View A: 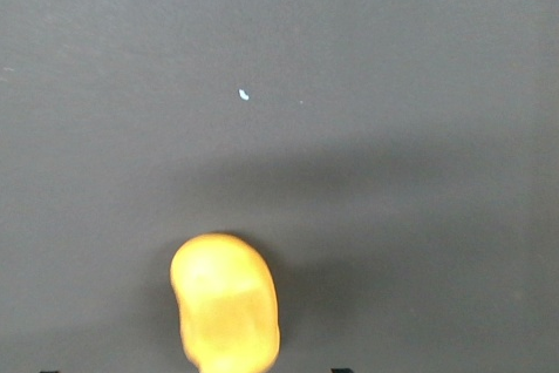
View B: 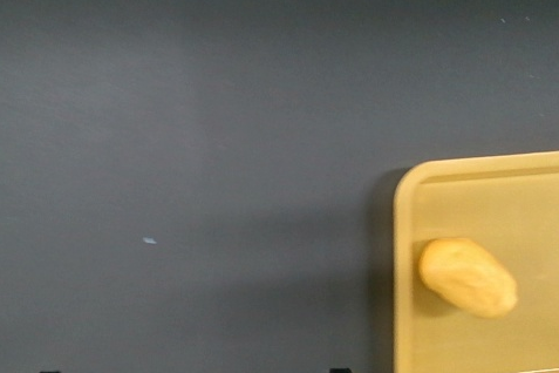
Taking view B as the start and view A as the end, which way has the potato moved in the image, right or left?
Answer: Left
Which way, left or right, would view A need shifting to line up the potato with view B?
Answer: Right
